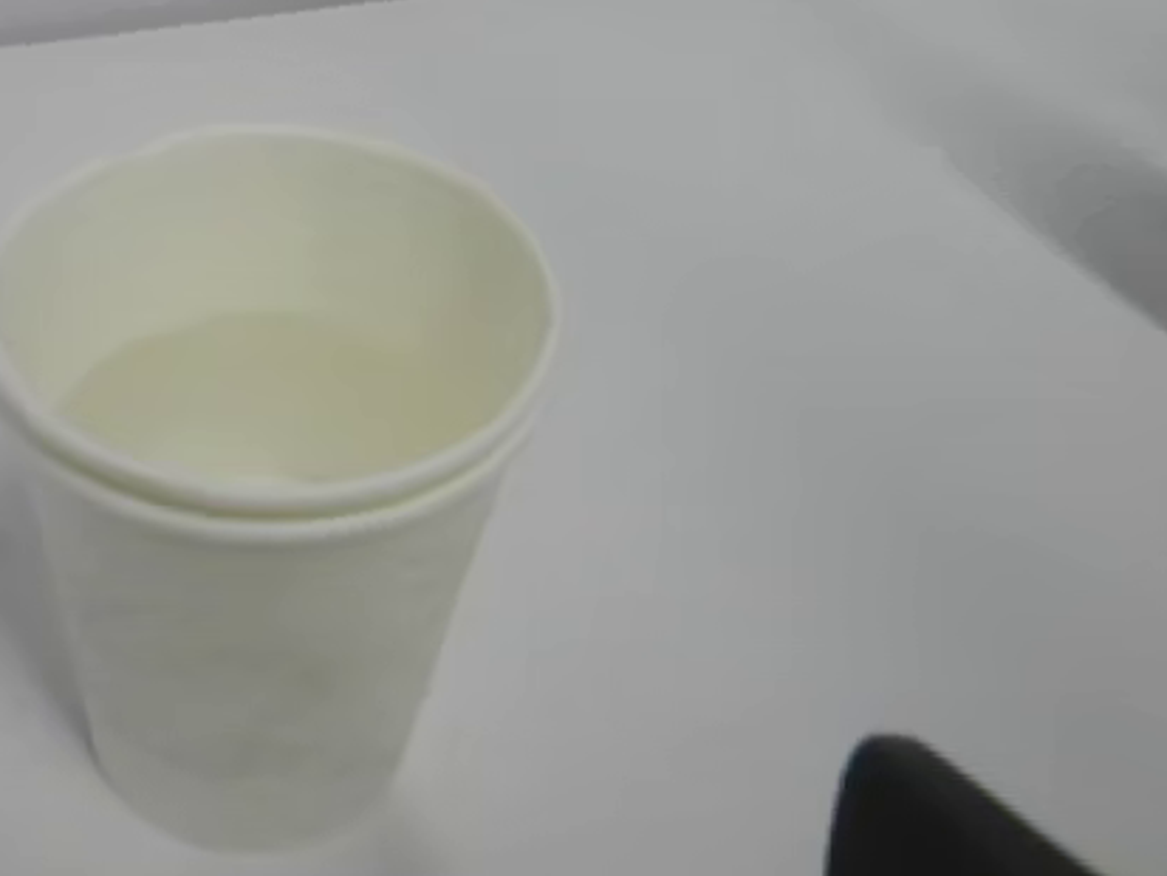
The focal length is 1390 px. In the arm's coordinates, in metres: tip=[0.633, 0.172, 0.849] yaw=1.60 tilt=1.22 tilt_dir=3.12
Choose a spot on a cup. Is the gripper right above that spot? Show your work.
Cup: at (264, 343)
Spot straight below the gripper: below the picture
Error right in the picture ≈ -0.017 m
Error up in the picture ≈ 0.089 m
Picture right, in the arm's axes = (cos(yaw), sin(yaw)) = (cos(1.60), sin(1.60)) = (-0.029, 1.000)
Picture up, in the arm's axes = (-sin(yaw), cos(yaw)) = (-1.000, -0.029)
Move = error right × picture right + error up × picture up = -0.017 × (-0.029, 1.000) + 0.089 × (-1.000, -0.029) = (-0.089, -0.020) m
Target = tip + move = (0.633, 0.172) + (-0.089, -0.020) = (0.544, 0.152) m
Length of the move = √((-0.089)² + (-0.020)²) = 0.091 m
Lined up (within 0.02 m)? 0.091 ≥ 0.02, so no
